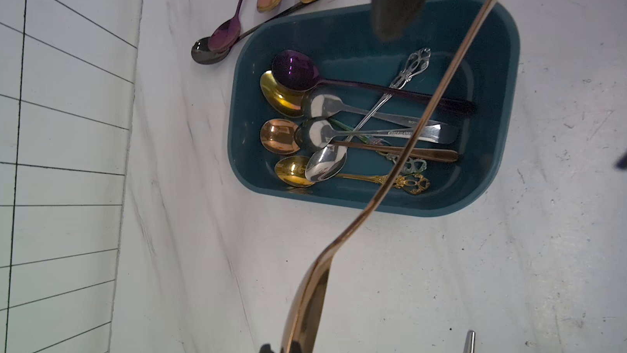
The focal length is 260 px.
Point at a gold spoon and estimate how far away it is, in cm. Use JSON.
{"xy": [285, 100], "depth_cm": 28.9}
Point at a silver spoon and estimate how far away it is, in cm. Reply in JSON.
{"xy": [322, 104], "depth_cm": 28.2}
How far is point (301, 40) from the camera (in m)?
0.269
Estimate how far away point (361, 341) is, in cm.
29.2
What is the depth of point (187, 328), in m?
0.390
